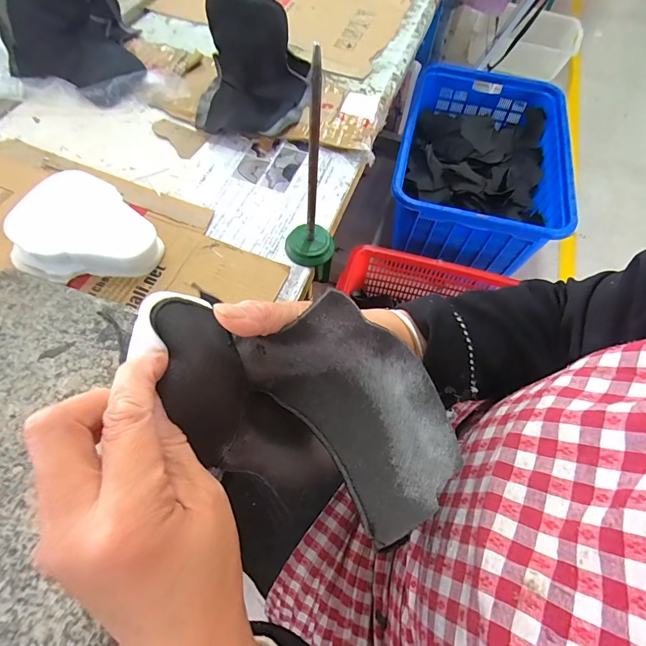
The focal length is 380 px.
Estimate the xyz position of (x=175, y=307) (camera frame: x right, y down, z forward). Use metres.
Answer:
(-0.084, -0.009, 0.215)

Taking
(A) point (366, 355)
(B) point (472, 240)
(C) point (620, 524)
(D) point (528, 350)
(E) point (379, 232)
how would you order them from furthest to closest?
(E) point (379, 232)
(B) point (472, 240)
(D) point (528, 350)
(A) point (366, 355)
(C) point (620, 524)

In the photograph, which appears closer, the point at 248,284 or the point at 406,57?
the point at 248,284

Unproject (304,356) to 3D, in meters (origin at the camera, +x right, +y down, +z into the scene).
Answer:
(-0.012, 0.023, 0.257)

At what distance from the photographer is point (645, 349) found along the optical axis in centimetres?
19.4

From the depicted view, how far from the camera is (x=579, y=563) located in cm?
15.9

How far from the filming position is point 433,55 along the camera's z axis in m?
1.551

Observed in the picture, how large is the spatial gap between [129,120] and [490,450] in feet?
2.225

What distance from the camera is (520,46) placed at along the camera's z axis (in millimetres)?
1896

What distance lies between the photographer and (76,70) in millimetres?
598

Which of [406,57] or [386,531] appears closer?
[386,531]

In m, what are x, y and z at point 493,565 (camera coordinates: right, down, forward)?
(0.080, 0.114, 0.178)

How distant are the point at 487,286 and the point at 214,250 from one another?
3.097ft

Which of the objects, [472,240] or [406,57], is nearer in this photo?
[406,57]

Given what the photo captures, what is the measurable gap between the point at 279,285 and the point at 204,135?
297 millimetres

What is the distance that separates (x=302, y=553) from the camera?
1.310ft

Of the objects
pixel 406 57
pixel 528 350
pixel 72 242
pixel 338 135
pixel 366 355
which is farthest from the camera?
pixel 406 57

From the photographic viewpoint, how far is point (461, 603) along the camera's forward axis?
0.188 m

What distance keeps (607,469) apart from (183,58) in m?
0.831

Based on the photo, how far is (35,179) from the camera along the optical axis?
518mm

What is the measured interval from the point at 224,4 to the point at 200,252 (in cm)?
31.8

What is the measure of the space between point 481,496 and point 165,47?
835 mm

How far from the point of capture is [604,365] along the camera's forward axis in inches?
8.30
